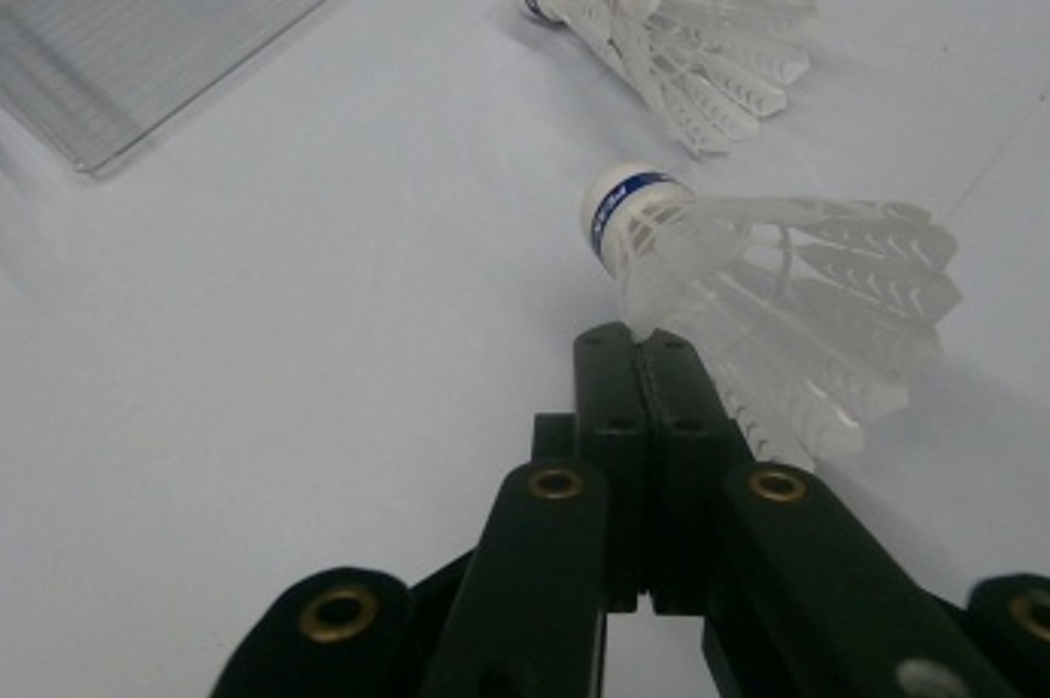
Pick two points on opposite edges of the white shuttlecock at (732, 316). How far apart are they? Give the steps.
Actual size ~ 6.5 cm
Opposite edges: (618, 299), (936, 347)
Apparent size = sqrt((936 - 618)**2 + (347 - 299)**2) = 322 px
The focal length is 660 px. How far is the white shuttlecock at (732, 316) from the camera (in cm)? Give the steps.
Depth = focal length * actual size / apparent size = 660 * 6.5 / 322 = 13.3 cm
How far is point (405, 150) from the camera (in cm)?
22.5
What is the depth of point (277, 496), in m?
0.17
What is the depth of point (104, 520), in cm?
17.7
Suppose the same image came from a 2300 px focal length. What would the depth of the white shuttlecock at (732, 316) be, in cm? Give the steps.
Depth = focal length * actual size / apparent size = 2300 * 6.5 / 322 = 46.4 cm
